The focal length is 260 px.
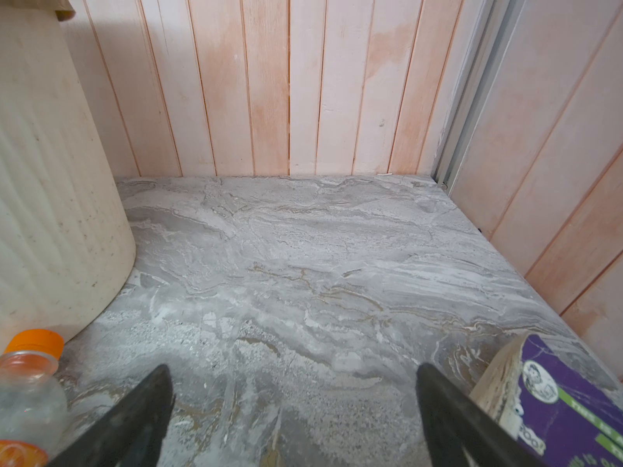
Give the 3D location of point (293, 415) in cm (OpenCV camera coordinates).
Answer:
(-1.4, 11.7, 18.1)

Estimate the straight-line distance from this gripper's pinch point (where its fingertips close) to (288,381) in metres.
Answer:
0.117

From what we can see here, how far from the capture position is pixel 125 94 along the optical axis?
392 millimetres

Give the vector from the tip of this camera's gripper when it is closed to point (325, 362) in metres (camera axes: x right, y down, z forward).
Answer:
(0.018, 0.047, 0.115)

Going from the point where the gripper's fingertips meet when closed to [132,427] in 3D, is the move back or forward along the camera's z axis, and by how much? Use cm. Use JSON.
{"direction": "back", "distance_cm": 2.7}

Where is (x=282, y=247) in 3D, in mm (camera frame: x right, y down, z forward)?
(-36, 16, 309)

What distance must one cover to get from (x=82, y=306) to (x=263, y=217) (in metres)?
0.208

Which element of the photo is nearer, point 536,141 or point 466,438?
point 466,438

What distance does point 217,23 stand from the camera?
0.359 meters

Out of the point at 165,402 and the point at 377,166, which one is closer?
the point at 165,402

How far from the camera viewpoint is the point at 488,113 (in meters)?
0.414

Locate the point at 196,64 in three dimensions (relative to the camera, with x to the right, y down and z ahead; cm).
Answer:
(-17.7, -24.3, 38.3)

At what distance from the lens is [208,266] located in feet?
0.916

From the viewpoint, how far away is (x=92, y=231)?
0.678 feet

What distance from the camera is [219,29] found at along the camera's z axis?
363 mm

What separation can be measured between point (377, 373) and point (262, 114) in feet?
1.275

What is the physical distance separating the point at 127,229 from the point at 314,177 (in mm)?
283

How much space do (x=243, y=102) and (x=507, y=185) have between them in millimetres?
411

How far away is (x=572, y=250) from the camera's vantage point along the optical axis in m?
0.310

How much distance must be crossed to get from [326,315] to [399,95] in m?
0.366

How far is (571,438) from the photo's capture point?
162 millimetres

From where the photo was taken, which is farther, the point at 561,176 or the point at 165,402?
the point at 561,176

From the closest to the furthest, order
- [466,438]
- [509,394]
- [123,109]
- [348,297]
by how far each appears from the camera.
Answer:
[466,438]
[509,394]
[348,297]
[123,109]

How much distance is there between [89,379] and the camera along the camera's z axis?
0.188m

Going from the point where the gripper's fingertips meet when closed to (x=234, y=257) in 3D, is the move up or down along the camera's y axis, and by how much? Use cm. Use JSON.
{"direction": "up", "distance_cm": 2.4}

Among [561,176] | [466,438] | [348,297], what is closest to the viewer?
[466,438]

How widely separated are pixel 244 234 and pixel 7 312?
207mm
